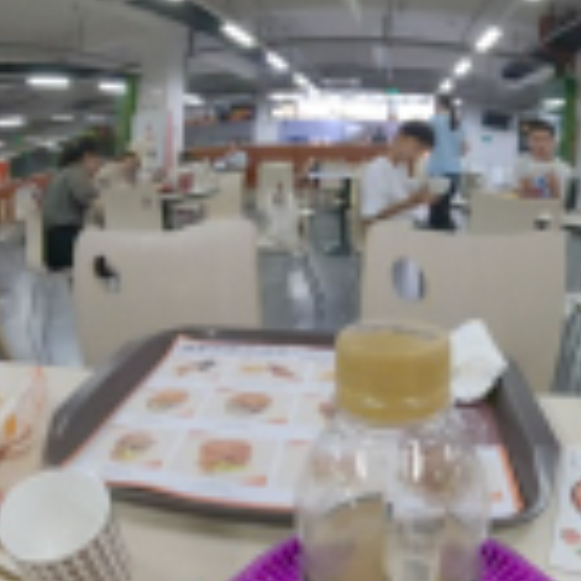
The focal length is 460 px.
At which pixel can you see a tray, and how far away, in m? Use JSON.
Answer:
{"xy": [217, 431], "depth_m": 0.374}

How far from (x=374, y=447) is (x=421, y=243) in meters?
0.593

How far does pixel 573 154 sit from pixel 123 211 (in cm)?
610.0

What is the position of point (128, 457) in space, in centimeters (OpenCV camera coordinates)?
(-14.0, 12.9, 34.4)

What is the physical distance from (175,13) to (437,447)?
5.864 metres

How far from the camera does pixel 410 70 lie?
22.961 feet

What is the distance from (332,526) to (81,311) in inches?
30.14

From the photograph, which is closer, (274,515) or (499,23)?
(274,515)

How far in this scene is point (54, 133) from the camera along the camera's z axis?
700.5 centimetres

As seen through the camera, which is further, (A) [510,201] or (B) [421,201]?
(B) [421,201]

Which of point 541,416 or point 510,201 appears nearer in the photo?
point 541,416

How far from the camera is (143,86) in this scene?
627.7cm

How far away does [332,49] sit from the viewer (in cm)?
676.8

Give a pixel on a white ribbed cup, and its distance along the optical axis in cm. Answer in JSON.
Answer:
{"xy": [54, 552], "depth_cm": 18.6}

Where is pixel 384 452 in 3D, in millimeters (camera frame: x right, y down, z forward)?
(20, 35, 94)

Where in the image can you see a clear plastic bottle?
(389,541)

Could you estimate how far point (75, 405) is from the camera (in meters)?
0.382

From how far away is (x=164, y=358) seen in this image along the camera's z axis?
1.736 feet

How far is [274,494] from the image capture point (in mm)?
298

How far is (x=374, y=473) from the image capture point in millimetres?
93
